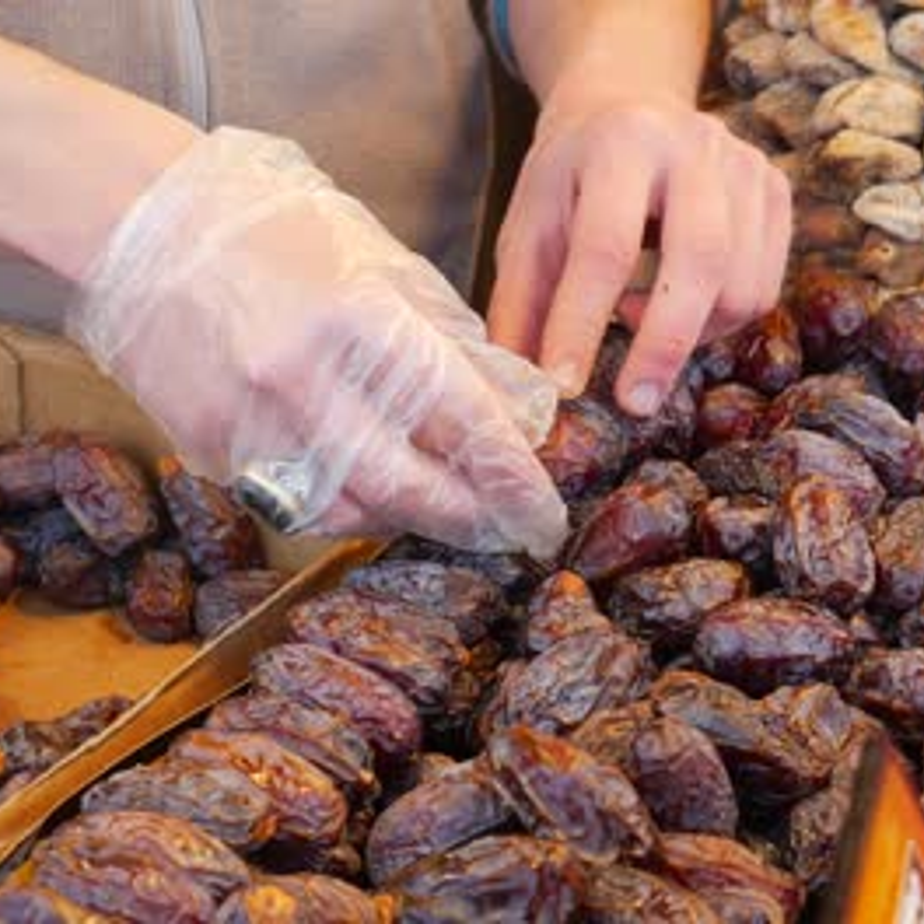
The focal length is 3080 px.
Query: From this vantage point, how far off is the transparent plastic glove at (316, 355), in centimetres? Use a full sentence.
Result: The transparent plastic glove at (316, 355) lies at roughly 86.0 centimetres from the camera.
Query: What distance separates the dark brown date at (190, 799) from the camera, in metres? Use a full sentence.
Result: The depth of the dark brown date at (190, 799) is 0.755 metres.
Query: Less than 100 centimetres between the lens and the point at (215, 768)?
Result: yes
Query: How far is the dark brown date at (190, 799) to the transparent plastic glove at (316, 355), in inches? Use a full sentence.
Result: The actual distance between the dark brown date at (190, 799) and the transparent plastic glove at (316, 355) is close to 6.2 inches.
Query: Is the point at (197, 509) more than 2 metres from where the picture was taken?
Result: no
